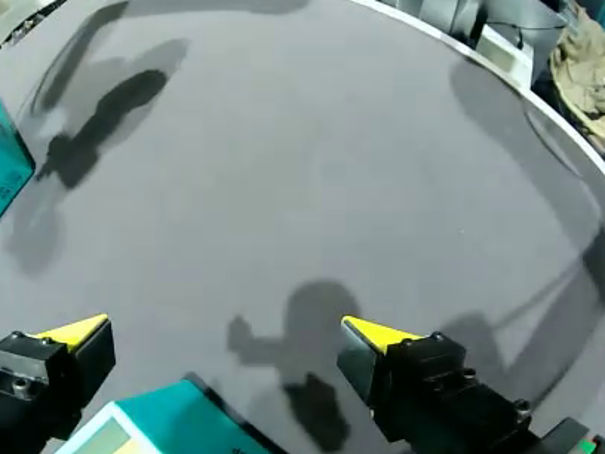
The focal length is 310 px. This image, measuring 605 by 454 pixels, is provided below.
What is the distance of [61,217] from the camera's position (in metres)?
0.333

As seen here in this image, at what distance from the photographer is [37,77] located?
1.449 ft

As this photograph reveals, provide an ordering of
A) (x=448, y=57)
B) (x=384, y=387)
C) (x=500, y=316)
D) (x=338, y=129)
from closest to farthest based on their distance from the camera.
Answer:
(x=384, y=387)
(x=500, y=316)
(x=338, y=129)
(x=448, y=57)

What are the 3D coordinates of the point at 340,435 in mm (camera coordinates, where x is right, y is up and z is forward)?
(48, -206, 262)

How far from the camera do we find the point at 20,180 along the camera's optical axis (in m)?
0.337

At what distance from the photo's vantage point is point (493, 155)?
1.198ft

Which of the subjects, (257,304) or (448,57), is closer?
(257,304)

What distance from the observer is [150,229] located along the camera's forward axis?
0.330 m

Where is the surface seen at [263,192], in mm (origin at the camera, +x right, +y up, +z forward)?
(-43, 39, 346)

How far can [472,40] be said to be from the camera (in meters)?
0.751

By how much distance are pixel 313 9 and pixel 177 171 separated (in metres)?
0.385

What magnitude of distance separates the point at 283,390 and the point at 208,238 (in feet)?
0.588

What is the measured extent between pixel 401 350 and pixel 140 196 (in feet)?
1.155

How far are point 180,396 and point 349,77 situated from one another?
432mm

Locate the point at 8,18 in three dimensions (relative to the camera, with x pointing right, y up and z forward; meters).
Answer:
(-0.276, 0.207, 0.149)

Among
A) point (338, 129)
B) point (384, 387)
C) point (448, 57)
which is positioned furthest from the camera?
point (448, 57)

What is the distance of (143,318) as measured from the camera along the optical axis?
0.296 meters

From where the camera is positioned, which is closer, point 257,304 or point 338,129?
point 257,304

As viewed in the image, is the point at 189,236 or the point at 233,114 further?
the point at 233,114

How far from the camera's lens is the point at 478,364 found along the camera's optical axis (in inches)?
11.11

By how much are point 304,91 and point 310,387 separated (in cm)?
35.6

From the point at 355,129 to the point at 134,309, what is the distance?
0.334 meters

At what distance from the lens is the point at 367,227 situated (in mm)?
333
